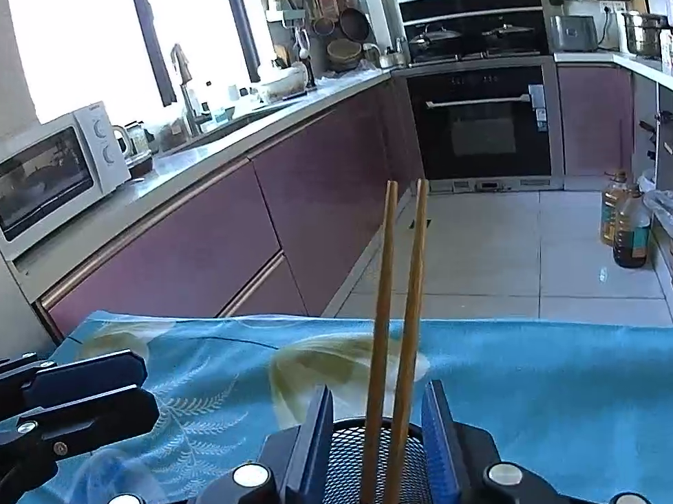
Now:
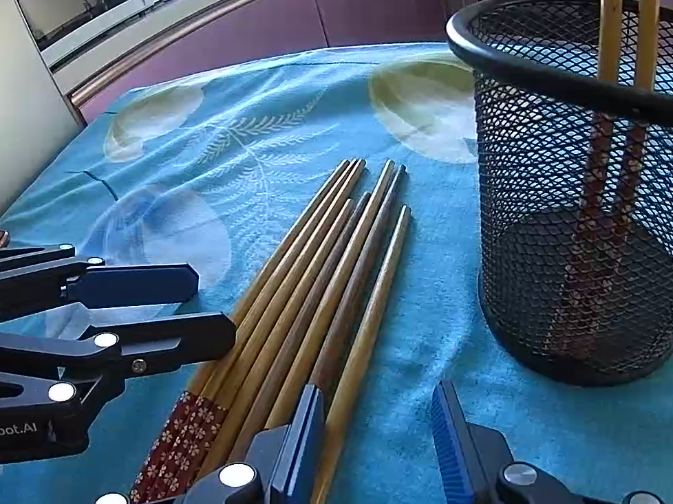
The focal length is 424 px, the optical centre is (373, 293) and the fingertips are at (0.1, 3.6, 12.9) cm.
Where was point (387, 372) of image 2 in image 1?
out of view
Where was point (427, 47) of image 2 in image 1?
[320, 326]
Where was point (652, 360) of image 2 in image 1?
out of view
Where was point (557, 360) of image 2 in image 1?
out of view
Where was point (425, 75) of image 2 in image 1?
[311, 366]
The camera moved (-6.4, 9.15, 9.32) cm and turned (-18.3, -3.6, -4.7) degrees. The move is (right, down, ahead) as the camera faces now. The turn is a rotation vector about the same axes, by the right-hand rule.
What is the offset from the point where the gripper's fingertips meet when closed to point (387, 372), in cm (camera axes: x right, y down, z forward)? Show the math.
Match in image 1: out of view, so can't triangulate
Depth ≈ 14.0 cm
Right of the camera = (x - centre x) · depth / focal length = (387 - 373) · 14.0 / 424 = 0.5 cm
Down from the camera = (y - centre y) · depth / focal length = (372 - 293) · 14.0 / 424 = 2.6 cm
From the fingertips = (right, down, depth) - fingertips = (0.5, 2.6, 14.0) - (0.1, 3.6, 12.9) = (0.4, -1.0, 1.1) cm
Would closing now pinch that exact spot? maybe
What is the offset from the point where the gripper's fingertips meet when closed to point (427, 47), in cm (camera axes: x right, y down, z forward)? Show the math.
Match in image 1: (320, 326)
Lens distortion: too large to triangulate
Depth ≈ 27.7 cm
Right of the camera ≈ 4.0 cm
Down from the camera ≈ -18.5 cm
From the fingertips = (right, down, depth) - fingertips = (4.0, -18.5, 27.7) - (0.1, 3.6, 12.9) = (3.9, -22.1, 14.8) cm
Would closing now pinch that exact spot? no
